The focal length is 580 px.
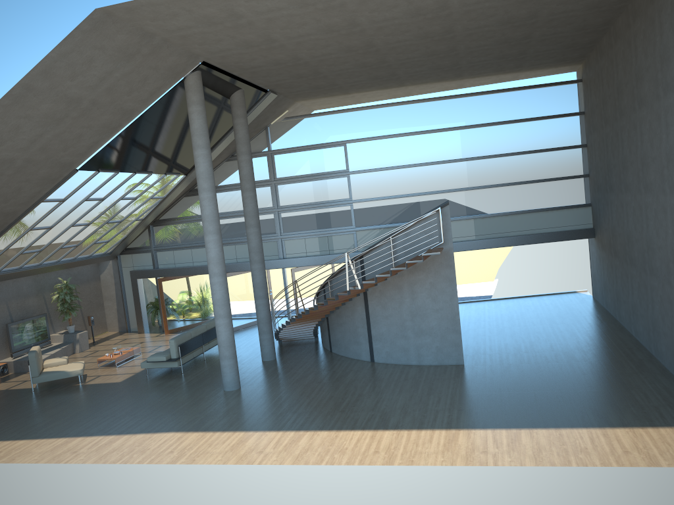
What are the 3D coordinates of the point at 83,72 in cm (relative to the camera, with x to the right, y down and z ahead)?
(-436, -310, 1002)

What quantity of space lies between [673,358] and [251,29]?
9.80 metres

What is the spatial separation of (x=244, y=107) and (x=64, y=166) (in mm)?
4478

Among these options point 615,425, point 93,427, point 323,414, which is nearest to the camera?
point 615,425

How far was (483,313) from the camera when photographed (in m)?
18.0

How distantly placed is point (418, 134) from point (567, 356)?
825 cm

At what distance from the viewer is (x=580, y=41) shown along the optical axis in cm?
1430

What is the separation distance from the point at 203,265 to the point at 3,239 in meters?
6.62

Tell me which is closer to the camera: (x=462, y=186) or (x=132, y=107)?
(x=132, y=107)

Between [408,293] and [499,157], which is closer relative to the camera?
[408,293]

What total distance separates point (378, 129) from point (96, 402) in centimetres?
1098

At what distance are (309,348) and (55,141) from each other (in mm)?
8120

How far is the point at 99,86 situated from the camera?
10.7 meters

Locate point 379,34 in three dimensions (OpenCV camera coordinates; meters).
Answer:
(0.86, -4.40, 11.78)

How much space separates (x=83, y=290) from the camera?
20884 mm

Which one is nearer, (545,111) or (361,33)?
(361,33)

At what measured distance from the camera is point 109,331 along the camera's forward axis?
72.2 ft

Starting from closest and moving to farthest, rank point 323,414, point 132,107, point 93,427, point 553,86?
point 323,414 < point 93,427 < point 132,107 < point 553,86

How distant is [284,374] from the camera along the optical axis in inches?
539

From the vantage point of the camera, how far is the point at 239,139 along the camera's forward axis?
14.6 meters

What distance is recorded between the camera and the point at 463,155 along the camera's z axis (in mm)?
17849

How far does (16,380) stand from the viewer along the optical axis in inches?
629

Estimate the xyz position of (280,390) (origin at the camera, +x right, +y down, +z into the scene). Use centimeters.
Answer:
(-120, 296, 1245)
